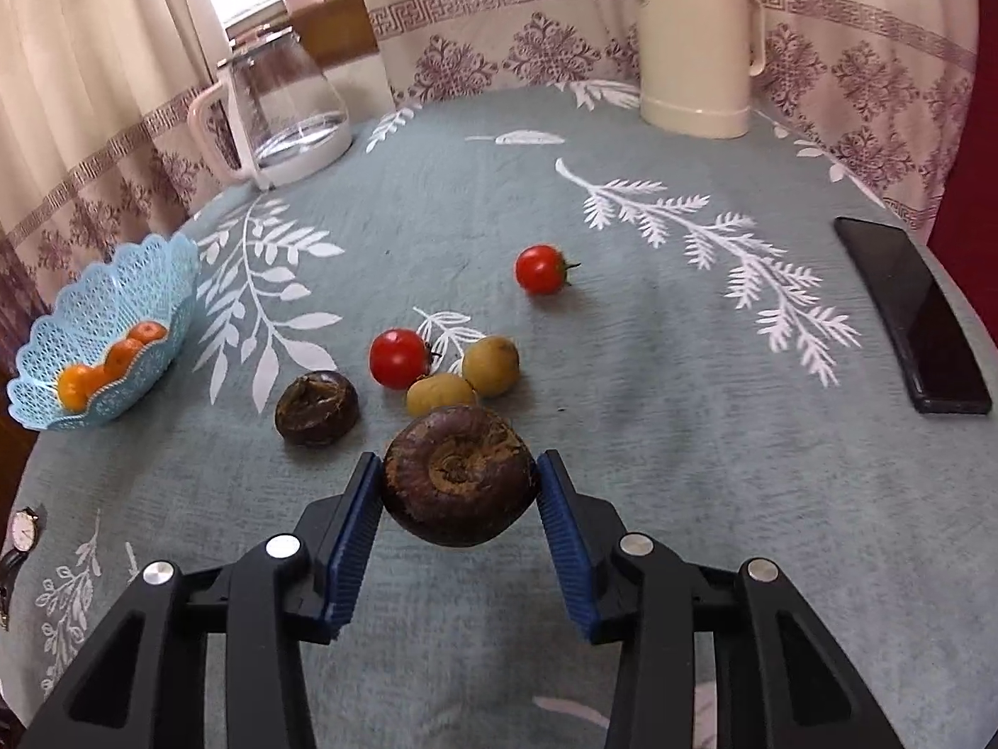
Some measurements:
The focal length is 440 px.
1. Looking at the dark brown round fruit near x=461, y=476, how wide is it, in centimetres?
Maybe 3.8 centimetres.
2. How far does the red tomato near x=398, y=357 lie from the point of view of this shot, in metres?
Estimated at 0.203 metres.
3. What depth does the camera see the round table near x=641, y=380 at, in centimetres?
It's 18.4 centimetres away.
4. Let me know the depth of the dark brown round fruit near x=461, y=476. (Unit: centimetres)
10.5 centimetres.
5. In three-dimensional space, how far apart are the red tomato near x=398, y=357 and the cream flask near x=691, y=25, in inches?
They're about 15.5 inches apart.
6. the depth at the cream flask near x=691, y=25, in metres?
It's about 0.276 metres away.
